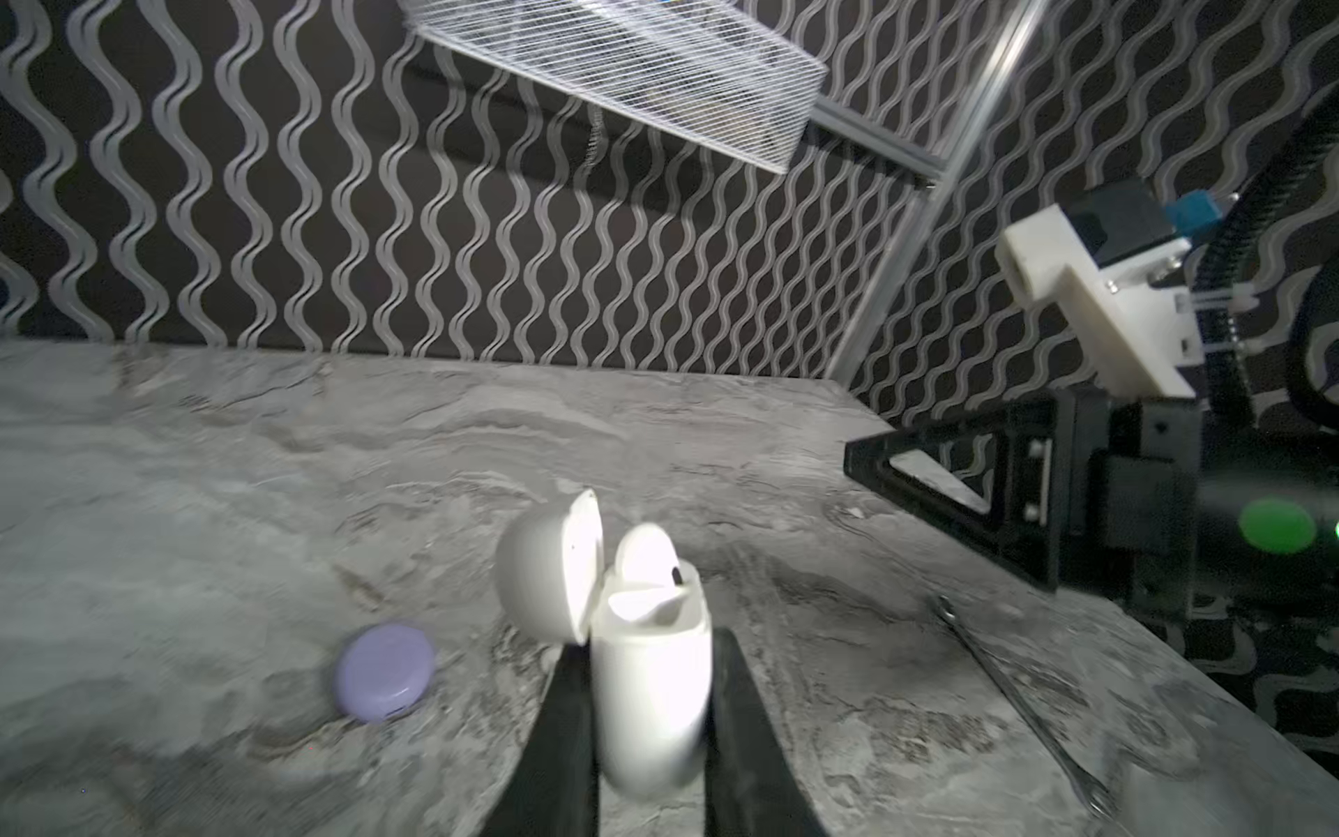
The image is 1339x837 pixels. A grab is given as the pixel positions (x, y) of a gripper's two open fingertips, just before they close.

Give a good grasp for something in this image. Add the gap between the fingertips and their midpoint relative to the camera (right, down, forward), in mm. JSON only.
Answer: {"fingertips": [[310, 694], [453, 666]], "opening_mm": 71, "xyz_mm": [-157, 156, 270]}

